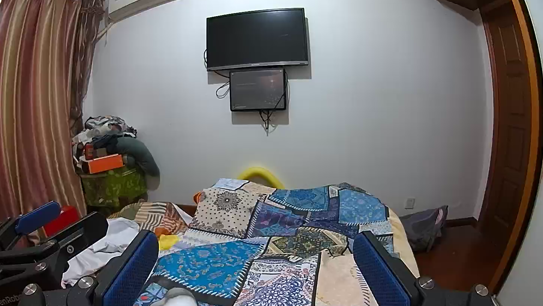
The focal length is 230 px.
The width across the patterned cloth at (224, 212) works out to 8.5 inches.
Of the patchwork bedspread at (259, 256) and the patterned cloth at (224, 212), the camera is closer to the patchwork bedspread.
